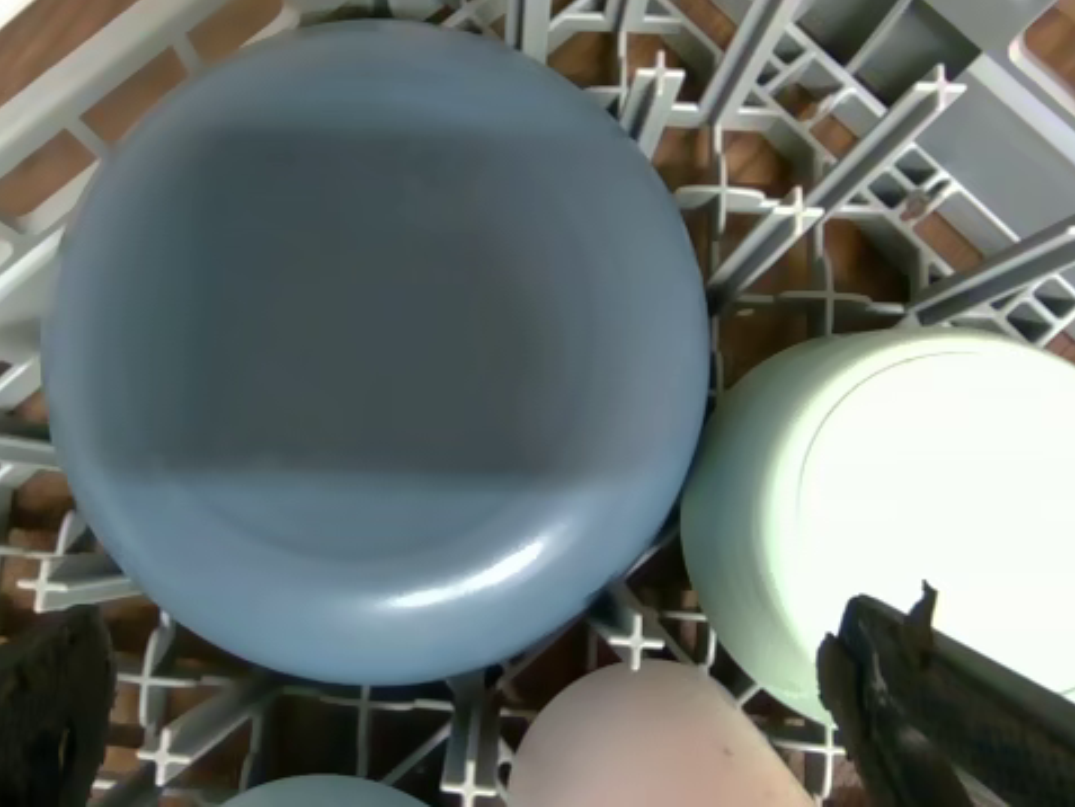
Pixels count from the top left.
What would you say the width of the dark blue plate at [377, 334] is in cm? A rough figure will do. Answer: 17 cm.
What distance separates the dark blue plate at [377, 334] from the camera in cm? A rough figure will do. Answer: 18 cm.
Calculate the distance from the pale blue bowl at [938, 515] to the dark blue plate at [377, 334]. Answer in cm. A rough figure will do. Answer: 14 cm.
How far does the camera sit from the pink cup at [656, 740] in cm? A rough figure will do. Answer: 18 cm.
